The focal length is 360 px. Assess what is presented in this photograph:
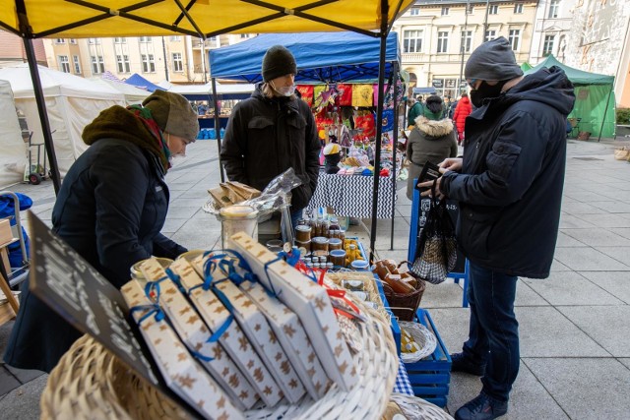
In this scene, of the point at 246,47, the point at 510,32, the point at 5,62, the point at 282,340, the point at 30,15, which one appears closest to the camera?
the point at 282,340

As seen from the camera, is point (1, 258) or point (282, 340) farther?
point (1, 258)

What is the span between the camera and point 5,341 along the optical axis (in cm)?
293

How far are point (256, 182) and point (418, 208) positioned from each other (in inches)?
66.0

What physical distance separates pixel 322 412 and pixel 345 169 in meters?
4.77

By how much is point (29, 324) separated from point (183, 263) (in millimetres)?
1035

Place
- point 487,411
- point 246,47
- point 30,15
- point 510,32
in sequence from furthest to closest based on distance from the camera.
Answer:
1. point 510,32
2. point 246,47
3. point 30,15
4. point 487,411

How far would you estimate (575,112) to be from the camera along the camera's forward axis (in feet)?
59.0

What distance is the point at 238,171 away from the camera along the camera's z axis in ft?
10.1

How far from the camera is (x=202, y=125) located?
2445 cm

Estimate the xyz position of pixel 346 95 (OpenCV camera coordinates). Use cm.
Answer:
(70, -248, 791)

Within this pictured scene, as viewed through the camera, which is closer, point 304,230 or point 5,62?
point 304,230

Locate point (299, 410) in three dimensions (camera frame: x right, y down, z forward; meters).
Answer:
(-0.03, 0.44, 0.80)

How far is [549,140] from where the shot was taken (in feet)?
5.77

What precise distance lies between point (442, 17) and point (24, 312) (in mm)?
46601

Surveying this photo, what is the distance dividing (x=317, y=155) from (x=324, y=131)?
487 centimetres

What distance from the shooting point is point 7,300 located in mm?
2826

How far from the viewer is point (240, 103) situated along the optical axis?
2.99 meters

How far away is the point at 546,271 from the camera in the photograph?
1.94m

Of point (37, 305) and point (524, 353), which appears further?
point (524, 353)

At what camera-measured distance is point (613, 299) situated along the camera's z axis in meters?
3.53

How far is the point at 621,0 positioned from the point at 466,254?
24.6 m

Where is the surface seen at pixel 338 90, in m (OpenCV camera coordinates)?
(0.50, -2.57, 7.79)
